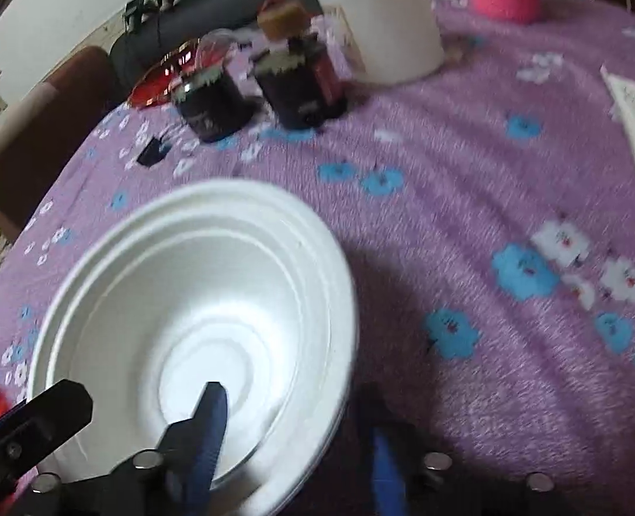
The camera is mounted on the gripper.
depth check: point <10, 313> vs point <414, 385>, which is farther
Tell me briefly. Farther: point <10, 313>
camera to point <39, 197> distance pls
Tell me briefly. Maybe 42.8in.
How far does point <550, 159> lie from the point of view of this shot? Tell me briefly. Approximately 6.4in.
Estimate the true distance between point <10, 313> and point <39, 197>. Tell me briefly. Roughly 44.9in in a straight line.
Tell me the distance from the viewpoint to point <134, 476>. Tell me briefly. 2.4in.
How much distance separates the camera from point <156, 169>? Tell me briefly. About 12.4in.
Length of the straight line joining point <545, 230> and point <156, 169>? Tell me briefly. About 12.6in, straight-line.
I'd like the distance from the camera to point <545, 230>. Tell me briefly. About 5.6in.
